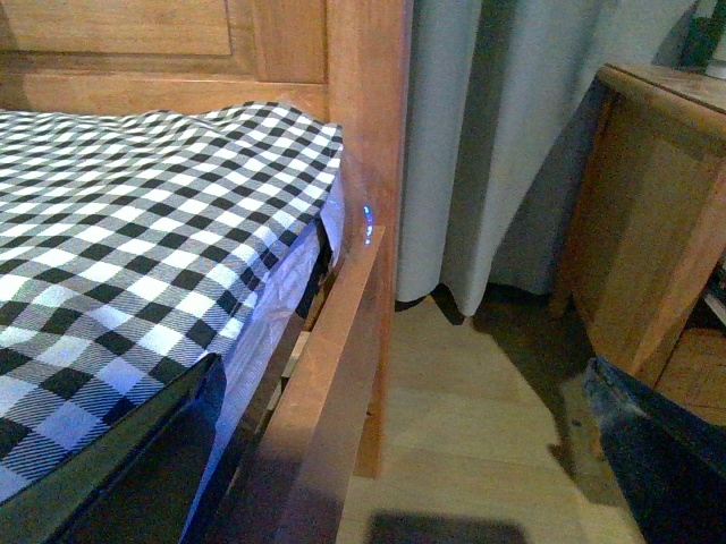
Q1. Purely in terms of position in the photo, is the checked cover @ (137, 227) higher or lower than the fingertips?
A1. higher

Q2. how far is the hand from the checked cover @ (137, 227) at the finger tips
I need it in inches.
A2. 6.6 inches

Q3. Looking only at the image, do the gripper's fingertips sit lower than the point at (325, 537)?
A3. no

